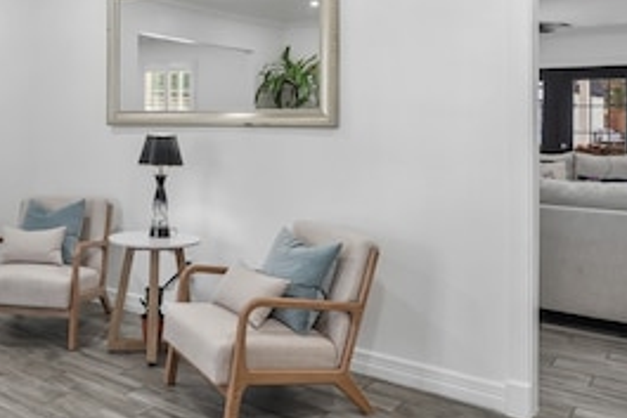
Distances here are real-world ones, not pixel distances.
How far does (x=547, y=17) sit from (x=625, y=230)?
4220mm

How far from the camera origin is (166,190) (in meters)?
4.59

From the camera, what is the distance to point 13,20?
487 centimetres

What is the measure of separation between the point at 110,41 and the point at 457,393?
10.0 ft

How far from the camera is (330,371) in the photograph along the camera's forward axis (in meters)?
3.28

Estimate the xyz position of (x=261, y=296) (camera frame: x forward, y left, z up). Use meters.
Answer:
(3.27, 0.26, -0.39)

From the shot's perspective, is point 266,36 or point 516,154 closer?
point 516,154

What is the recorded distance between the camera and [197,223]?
4.48 meters

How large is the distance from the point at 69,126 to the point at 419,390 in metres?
3.00

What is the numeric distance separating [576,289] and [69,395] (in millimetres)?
3311

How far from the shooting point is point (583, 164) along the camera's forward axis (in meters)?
8.53

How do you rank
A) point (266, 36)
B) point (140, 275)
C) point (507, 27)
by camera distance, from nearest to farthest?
1. point (507, 27)
2. point (266, 36)
3. point (140, 275)

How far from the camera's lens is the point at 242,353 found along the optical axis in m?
3.08

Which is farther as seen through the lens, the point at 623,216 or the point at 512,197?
the point at 623,216

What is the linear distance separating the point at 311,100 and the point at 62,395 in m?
2.02

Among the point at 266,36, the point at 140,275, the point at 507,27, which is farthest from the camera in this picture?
the point at 140,275

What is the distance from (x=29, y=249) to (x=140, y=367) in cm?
112

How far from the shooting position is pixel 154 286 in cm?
391

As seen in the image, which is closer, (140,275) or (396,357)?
(396,357)

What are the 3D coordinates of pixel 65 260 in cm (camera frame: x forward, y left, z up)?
(443, 164, -35)

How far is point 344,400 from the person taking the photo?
3.61m

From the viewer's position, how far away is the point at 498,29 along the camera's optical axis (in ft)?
11.1

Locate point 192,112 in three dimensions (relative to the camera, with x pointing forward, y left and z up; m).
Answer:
(4.38, 0.79, 0.63)
